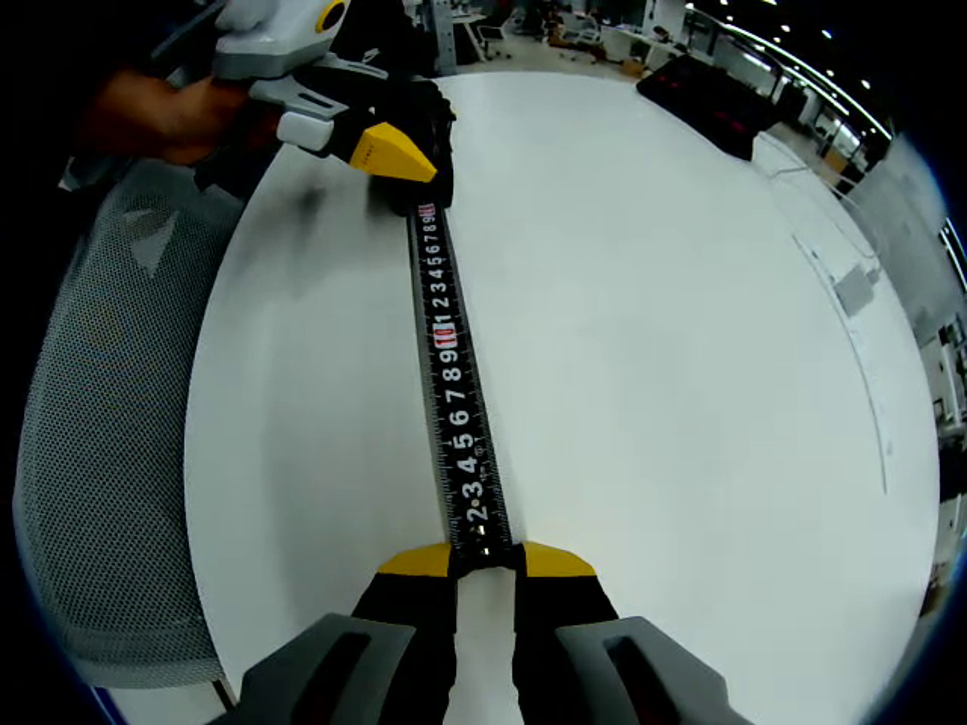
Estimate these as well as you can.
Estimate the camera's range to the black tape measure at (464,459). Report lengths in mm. 119
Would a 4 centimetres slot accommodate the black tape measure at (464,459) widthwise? yes
